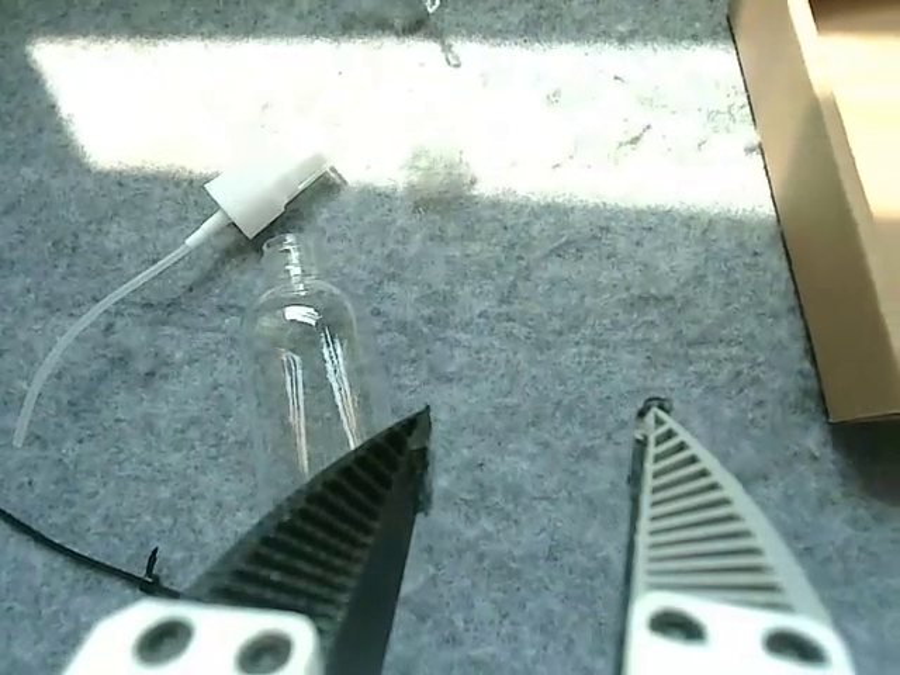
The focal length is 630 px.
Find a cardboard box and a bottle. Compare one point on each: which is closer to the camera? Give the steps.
Cardboard box: at (820, 59), depth ≈ 18.0 cm
Bottle: at (317, 397), depth ≈ 21.3 cm
Depths: 18.0 < 21.3
Closer: cardboard box
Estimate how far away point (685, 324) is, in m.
0.207
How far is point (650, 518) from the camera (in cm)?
9.8
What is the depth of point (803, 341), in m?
0.202
